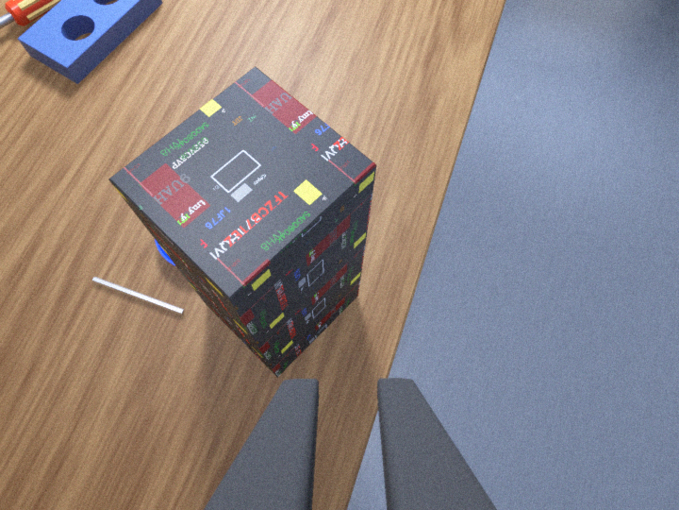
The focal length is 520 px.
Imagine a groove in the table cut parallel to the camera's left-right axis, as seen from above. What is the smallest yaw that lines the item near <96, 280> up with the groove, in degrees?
20
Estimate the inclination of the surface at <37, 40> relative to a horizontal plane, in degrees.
0
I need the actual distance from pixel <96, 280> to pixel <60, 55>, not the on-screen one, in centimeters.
22
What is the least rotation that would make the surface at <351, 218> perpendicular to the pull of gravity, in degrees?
90
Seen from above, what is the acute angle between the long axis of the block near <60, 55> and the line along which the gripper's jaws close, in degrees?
57
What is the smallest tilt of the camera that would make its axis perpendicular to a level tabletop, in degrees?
22
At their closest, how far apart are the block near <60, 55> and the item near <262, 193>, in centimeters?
25
